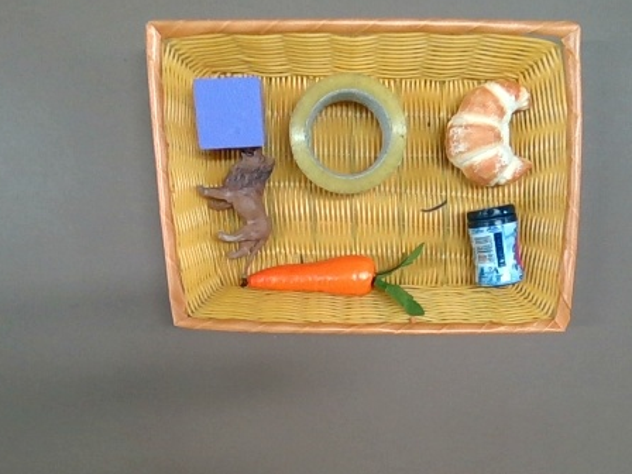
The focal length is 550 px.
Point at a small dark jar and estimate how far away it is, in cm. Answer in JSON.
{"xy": [494, 244], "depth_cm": 53.0}
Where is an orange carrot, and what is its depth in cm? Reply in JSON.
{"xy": [315, 275], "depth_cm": 55.5}
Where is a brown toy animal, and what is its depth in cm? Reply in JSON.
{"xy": [244, 201], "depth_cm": 53.8}
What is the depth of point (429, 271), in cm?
57.9
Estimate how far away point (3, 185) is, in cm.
56.4
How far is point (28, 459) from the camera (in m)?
0.621
